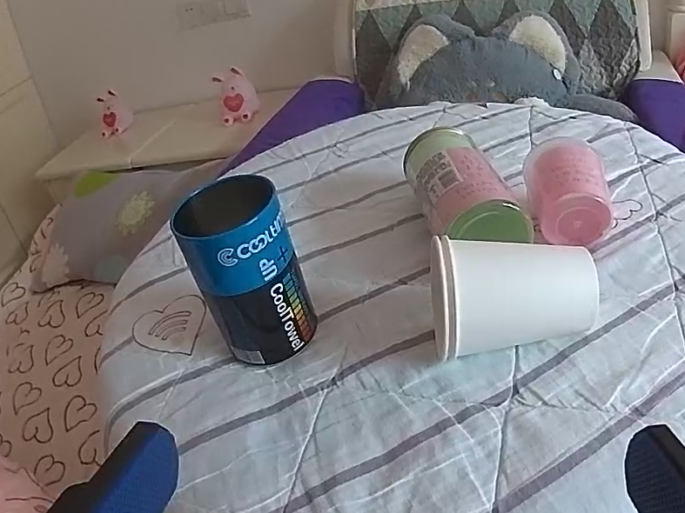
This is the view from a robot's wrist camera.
> For an observer way out past the pink cup at (x=565, y=178) and the grey plush bear, facing the camera, which would be the background object, the pink cup at (x=565, y=178) or the grey plush bear?
the pink cup
> Which side edge of the image, left or right, would the grey plush bear reach if pushed sideways along the longest route out?
left
> To make the pink cup at (x=565, y=178) as far from the camera as the grey plush bear, which way would the pink cup at (x=565, y=178) need to move, toward the camera or away from the camera?
away from the camera
> If you slide a sheet of paper down over the printed photo from its top edge, which of the white paper cup at (x=497, y=296) or the grey plush bear gets hidden first?
the grey plush bear
> Does the pink cup at (x=565, y=178) lie within pixel columns width / 2 to width?
yes
> If the image is revealed gradually from the bottom up, which of the pink cup at (x=565, y=178) or the grey plush bear appears first?
the pink cup
